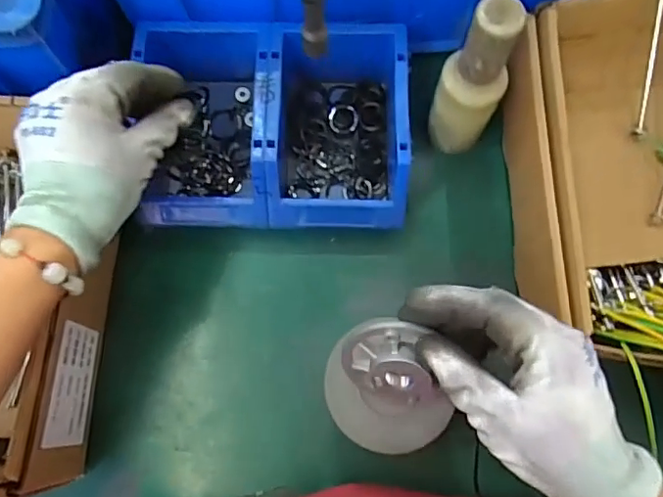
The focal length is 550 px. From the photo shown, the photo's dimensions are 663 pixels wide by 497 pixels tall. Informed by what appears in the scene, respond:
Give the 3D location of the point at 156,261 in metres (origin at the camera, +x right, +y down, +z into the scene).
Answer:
(-0.143, 0.011, 0.447)

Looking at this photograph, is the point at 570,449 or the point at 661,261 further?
the point at 661,261

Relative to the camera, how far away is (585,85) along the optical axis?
47.0 centimetres

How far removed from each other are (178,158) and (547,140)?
297mm

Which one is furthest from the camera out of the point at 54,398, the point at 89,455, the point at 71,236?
the point at 89,455

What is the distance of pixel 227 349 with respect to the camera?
453 millimetres

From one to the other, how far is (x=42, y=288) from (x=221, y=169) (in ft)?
0.678

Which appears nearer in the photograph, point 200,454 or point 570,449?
point 570,449

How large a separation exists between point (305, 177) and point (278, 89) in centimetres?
8.4

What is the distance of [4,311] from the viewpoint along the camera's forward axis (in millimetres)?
282

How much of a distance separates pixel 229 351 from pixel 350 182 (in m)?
0.174

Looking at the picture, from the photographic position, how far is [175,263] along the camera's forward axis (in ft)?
1.482

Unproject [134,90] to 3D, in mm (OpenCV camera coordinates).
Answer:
(-117, -94, 326)

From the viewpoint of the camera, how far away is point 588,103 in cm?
46.9

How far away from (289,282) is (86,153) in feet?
0.653

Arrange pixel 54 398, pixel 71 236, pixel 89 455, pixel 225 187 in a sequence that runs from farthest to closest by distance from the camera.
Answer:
pixel 225 187, pixel 89 455, pixel 54 398, pixel 71 236

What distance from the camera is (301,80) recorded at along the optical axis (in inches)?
19.12

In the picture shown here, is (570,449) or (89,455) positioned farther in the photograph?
(89,455)

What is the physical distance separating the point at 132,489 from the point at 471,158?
378 mm

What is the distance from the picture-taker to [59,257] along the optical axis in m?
0.301

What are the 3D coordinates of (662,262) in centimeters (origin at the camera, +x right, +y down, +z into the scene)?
(23.3, 1.0, 38.7)

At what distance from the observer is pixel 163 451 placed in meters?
0.426

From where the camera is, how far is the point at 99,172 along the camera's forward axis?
0.314m
